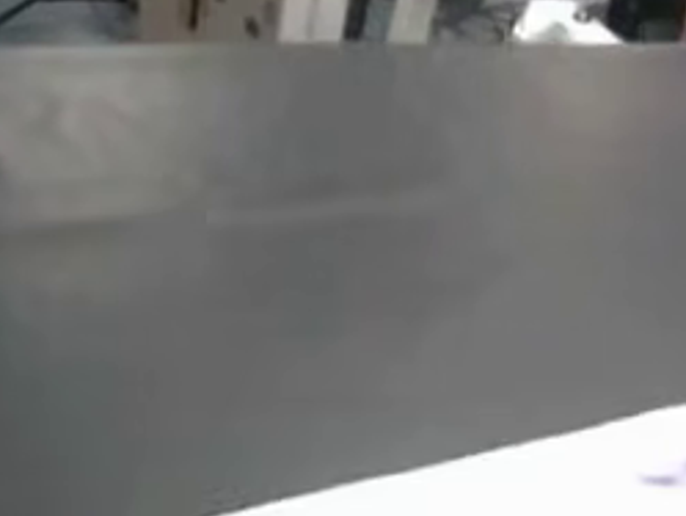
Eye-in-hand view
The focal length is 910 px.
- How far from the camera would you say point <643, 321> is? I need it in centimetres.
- Approximately 45.2 centimetres
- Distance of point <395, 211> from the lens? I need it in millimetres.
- Approximately 480 millimetres
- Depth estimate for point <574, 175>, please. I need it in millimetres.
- Approximately 552 millimetres
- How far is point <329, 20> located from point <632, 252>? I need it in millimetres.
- Approximately 1010 millimetres
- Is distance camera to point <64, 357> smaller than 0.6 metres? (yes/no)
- Yes
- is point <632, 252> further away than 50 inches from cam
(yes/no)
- No
